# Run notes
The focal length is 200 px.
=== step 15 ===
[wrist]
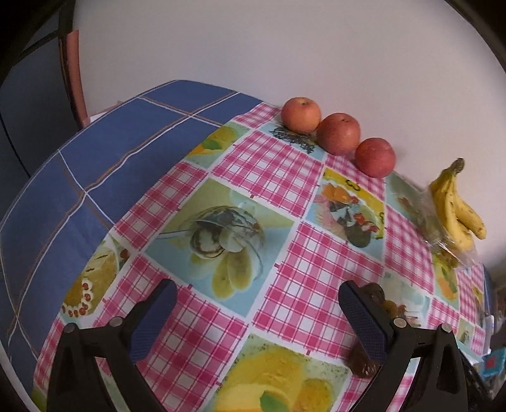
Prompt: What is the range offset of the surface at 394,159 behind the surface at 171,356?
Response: 0.140 m

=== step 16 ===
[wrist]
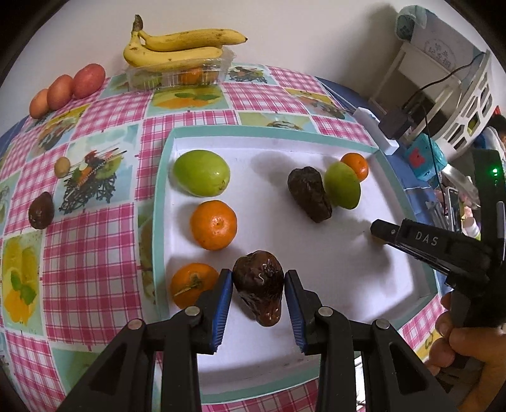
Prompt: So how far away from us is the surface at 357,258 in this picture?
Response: 0.181 m

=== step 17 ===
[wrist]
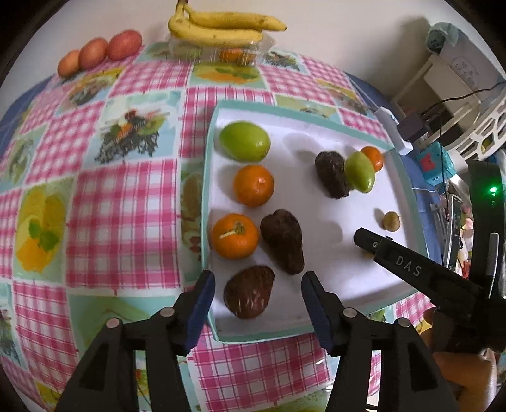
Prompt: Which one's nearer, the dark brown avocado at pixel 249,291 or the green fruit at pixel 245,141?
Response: the dark brown avocado

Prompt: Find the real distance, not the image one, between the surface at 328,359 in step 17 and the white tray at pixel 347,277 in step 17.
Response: 0.090 m

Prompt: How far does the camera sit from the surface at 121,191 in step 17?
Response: 0.154 m

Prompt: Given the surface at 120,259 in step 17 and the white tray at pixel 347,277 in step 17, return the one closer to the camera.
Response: the surface at 120,259 in step 17

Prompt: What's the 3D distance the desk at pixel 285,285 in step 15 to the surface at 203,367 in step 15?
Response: 0.107 m

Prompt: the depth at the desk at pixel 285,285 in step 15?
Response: 0.177 m

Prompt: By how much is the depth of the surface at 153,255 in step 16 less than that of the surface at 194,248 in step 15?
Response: 0.067 m

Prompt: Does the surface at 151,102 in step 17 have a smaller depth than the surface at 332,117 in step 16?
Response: yes

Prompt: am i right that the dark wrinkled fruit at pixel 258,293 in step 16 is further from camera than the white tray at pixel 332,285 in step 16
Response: no

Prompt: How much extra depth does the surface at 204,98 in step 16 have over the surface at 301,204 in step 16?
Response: 0.059 m

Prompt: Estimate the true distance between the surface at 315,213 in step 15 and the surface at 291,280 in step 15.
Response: 0.087 m

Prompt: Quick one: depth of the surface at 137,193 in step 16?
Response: 0.160 m

